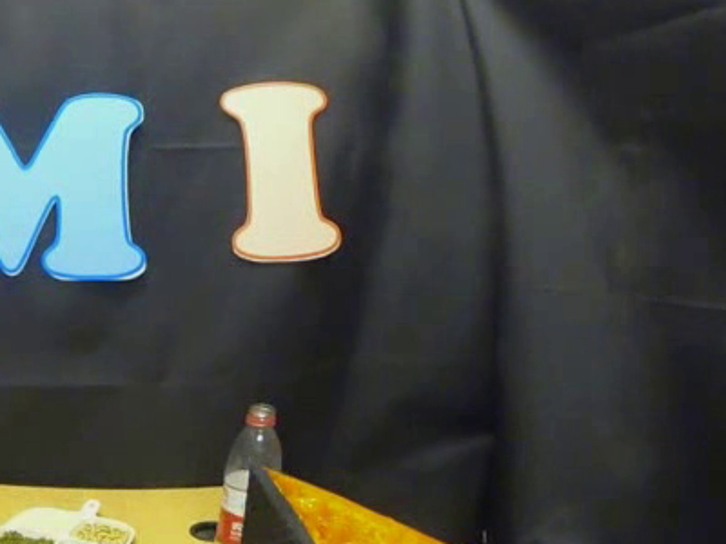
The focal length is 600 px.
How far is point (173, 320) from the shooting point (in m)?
0.808

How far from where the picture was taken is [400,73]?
94.0 centimetres

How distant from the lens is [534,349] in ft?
2.751

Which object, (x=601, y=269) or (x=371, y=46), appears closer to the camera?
(x=601, y=269)

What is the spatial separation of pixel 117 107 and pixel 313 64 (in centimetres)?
32.7

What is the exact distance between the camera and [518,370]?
863 millimetres

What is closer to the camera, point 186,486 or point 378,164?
point 186,486

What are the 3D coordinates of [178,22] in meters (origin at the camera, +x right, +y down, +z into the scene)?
(-0.260, -0.447, 0.808)

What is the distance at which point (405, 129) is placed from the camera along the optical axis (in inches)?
36.57

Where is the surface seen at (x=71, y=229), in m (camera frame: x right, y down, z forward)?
(-0.406, -0.068, 0.742)

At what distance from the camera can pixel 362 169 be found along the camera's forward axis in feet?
3.008

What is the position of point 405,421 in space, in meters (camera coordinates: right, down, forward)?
(0.084, 0.269, 0.932)

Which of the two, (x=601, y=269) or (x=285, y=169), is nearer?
(x=601, y=269)

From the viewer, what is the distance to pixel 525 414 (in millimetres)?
845

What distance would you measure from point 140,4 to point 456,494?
1.043 m

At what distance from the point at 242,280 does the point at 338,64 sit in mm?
425

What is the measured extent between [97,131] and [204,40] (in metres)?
0.242

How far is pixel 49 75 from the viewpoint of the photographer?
0.726 metres

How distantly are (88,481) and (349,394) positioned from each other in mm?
433

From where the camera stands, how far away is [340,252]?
2.973ft

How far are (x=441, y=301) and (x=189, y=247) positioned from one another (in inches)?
16.02
